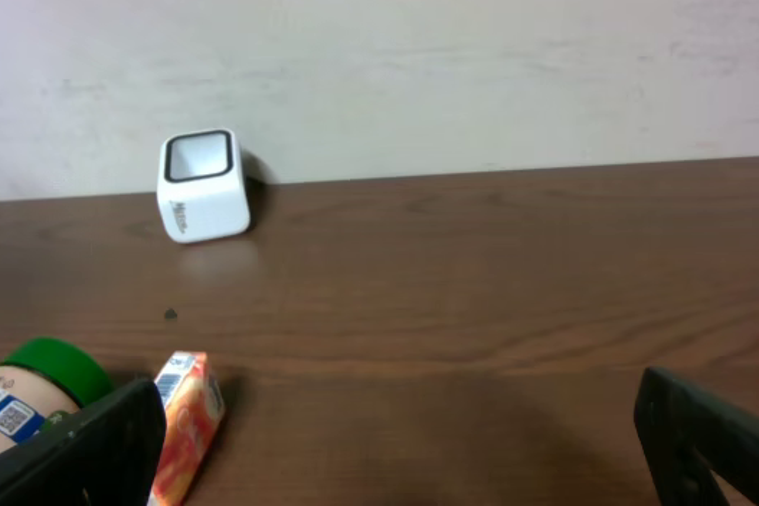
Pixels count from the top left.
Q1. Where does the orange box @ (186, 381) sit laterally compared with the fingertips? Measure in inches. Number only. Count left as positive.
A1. 4.5

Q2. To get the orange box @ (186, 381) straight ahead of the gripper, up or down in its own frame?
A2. down

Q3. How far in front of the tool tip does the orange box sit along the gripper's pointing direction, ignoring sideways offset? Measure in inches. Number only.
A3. 5.1

